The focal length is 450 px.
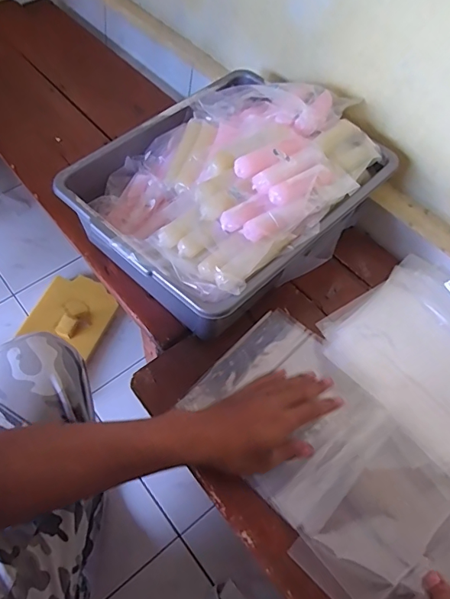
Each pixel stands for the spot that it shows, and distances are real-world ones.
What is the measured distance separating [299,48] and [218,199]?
1.208ft

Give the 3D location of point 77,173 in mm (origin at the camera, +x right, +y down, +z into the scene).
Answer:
(-202, -172, 597)

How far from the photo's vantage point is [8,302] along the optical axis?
951 millimetres

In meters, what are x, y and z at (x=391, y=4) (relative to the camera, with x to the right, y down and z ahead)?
(0.209, -0.374, 0.592)

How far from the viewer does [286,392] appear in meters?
0.510

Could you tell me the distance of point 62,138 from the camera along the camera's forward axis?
0.798 m

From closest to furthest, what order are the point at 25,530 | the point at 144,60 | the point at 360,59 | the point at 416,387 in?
the point at 25,530
the point at 416,387
the point at 360,59
the point at 144,60

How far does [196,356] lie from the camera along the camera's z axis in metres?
0.594

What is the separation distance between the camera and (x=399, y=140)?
2.210 ft

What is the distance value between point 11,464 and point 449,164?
64.2cm

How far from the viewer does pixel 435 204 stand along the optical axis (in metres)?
0.680

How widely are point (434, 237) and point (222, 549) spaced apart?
60.0 cm

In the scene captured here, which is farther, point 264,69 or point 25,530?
point 264,69

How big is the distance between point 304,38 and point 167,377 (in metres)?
0.560

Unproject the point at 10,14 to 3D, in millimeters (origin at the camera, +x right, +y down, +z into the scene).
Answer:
(-506, -669, 1021)

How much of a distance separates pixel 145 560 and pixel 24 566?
0.337 m

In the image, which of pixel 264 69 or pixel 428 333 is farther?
pixel 264 69

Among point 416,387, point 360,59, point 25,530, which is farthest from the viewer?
point 360,59

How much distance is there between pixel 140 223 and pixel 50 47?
0.648 meters

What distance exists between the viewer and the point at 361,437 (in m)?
0.541

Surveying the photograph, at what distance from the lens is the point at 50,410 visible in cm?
45.2

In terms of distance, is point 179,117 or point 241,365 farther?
point 179,117

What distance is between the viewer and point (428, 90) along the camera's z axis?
608 mm
